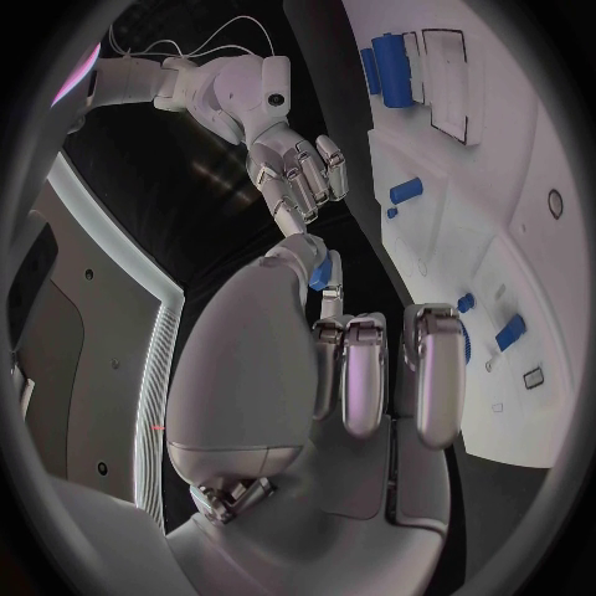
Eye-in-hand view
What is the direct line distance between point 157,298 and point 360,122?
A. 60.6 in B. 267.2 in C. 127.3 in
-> A
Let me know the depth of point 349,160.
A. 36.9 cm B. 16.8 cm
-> A
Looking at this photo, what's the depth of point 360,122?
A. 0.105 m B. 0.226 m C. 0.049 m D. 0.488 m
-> B
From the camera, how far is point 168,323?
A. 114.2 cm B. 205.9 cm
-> A
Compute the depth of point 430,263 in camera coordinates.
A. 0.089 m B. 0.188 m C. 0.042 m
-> B
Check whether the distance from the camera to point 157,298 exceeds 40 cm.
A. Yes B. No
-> A
